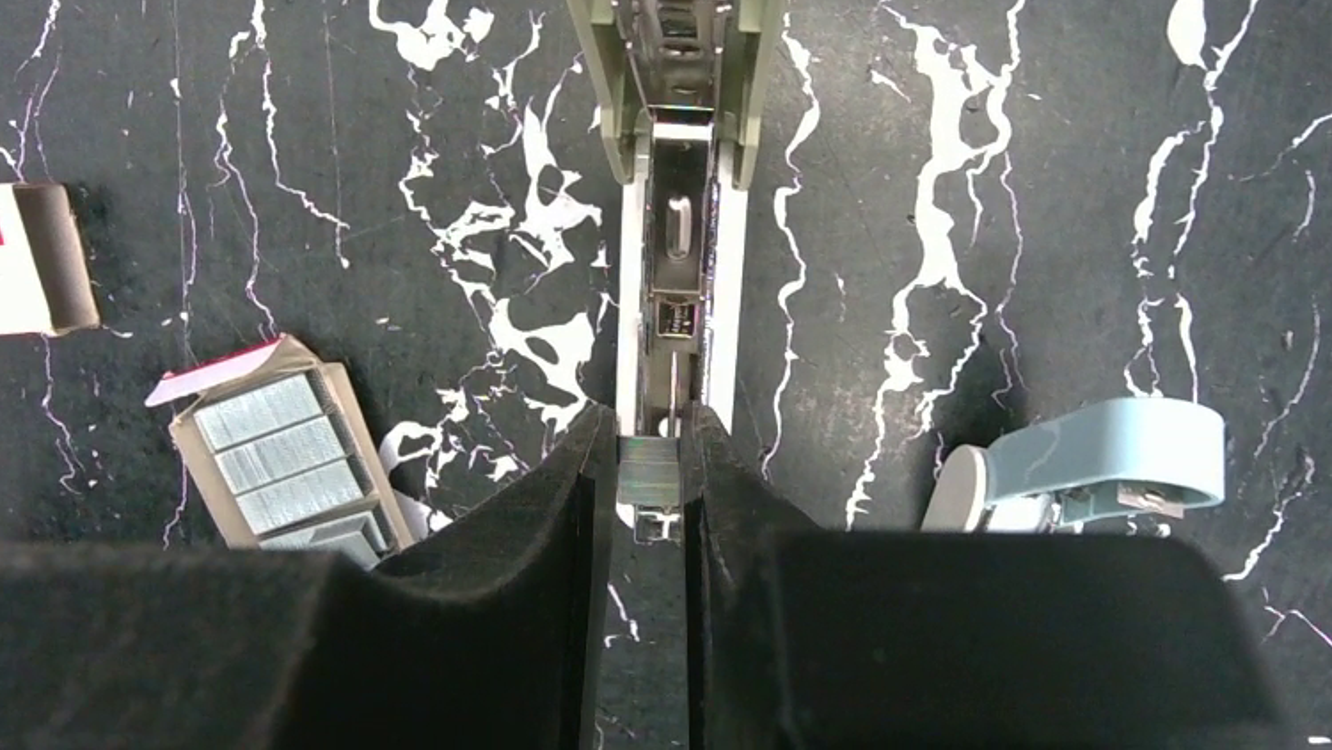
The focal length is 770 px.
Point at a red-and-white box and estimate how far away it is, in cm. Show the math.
Location: (7, 251)
Endpoints: (7, 183), (16, 332)
Size in the image = sqrt((16 - 7)**2 + (332 - 183)**2) = 149 px
Real size ~ 3.7 cm
Distance = focal length * real size / size in the image = 770 * 3.7 / 149 = 19.1 cm
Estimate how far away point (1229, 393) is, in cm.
19.9
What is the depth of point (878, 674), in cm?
3.0
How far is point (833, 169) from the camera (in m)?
0.191
